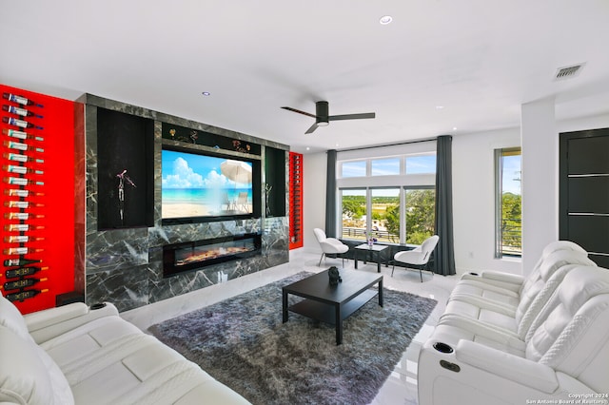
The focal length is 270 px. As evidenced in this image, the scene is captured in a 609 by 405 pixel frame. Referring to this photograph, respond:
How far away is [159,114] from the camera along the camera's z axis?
3.99m

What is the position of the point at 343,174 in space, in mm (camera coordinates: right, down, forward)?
(1043, -742, 7176)

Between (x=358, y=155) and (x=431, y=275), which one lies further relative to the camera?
(x=358, y=155)

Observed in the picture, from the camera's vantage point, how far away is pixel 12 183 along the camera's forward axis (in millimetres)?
2988

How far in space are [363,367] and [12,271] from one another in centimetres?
380

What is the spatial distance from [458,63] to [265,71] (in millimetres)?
1857

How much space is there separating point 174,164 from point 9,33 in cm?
233

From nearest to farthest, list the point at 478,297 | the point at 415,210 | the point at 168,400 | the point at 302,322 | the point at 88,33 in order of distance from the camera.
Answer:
the point at 168,400, the point at 88,33, the point at 478,297, the point at 302,322, the point at 415,210

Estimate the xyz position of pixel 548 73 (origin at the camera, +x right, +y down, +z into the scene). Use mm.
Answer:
(2508, -1325, 2791)

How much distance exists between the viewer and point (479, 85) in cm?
306

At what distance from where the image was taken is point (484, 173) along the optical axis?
5.14 meters

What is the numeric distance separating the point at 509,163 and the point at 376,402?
4.98 meters

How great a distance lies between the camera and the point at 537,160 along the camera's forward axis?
11.4 ft

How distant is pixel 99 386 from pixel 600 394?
2435 millimetres

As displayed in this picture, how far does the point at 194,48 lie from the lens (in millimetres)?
2309

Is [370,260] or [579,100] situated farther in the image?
[370,260]

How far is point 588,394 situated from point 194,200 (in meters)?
4.65

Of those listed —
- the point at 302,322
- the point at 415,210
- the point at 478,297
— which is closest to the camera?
the point at 478,297

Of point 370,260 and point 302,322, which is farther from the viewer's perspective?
point 370,260

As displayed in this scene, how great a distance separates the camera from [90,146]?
10.9 ft

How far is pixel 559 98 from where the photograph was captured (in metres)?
3.42

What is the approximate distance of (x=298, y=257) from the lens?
6.98 metres

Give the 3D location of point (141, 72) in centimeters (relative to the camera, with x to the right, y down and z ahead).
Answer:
(-164, -131, 273)
